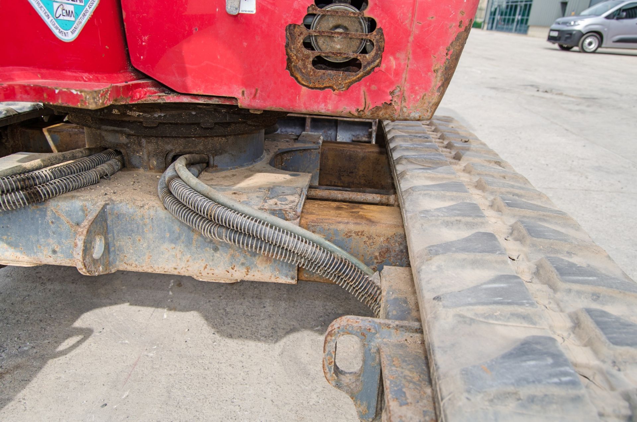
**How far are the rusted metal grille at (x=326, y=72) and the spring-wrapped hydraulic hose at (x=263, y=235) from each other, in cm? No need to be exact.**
Approx. 41 centimetres

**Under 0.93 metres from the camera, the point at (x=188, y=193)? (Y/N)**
N

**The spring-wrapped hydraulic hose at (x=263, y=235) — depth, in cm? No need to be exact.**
Approx. 150 centimetres

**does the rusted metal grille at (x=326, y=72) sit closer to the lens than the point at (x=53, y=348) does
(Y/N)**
Y

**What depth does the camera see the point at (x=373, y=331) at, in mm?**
Approx. 1243 millimetres

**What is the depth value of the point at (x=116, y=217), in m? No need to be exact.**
Approx. 1.61 metres

